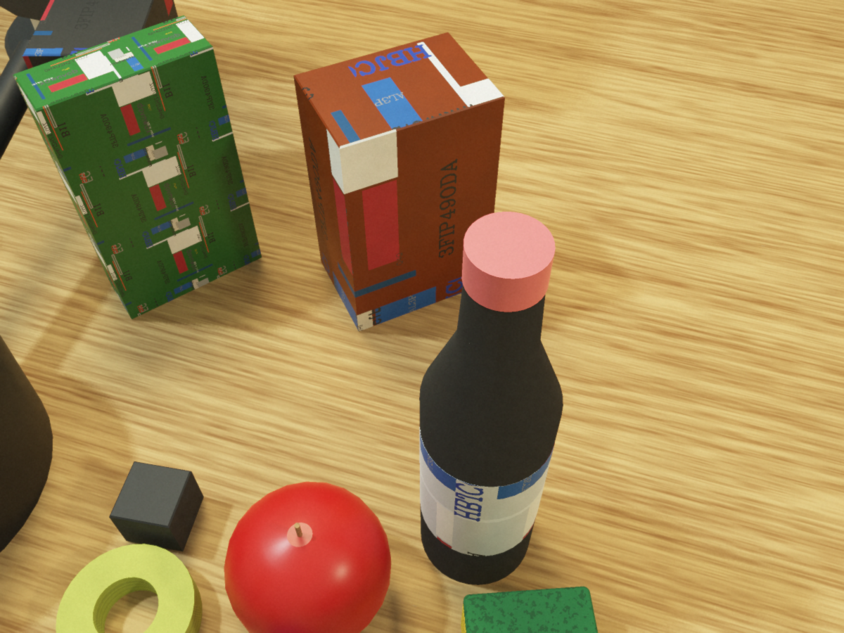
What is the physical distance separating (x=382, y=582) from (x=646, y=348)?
240 millimetres

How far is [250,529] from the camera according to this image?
0.380 meters

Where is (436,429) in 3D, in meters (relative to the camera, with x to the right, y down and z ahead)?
(0.006, 0.045, 0.329)

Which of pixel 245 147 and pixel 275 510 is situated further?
pixel 245 147

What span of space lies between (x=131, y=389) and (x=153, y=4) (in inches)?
9.28

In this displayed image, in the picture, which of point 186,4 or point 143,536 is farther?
point 186,4

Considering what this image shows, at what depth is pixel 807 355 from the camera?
523 mm

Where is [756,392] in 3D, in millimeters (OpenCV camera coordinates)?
(207, 47, 506)

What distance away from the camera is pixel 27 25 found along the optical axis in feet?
2.267

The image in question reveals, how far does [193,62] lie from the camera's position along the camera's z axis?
0.441m

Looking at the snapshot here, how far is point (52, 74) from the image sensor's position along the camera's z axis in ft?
1.394

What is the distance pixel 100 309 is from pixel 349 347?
0.172 metres

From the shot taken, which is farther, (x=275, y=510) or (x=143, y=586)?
(x=143, y=586)

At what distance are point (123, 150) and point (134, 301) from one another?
116 millimetres

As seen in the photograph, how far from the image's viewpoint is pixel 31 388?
47.4cm

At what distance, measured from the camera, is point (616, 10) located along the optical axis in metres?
0.765

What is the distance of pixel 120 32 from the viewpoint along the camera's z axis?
475 millimetres
